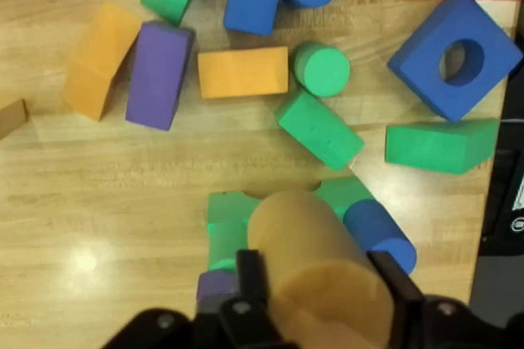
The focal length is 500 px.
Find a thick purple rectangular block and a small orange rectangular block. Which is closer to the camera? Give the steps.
Thick purple rectangular block: at (163, 48), depth ≈ 37.5 cm
Small orange rectangular block: at (239, 72), depth ≈ 41.8 cm
Depths: 37.5 < 41.8
Closer: thick purple rectangular block
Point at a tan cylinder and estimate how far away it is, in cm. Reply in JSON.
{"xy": [329, 299], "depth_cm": 13.1}
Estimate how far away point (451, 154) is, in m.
0.441
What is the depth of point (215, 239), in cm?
40.7
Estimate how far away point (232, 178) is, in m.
0.496
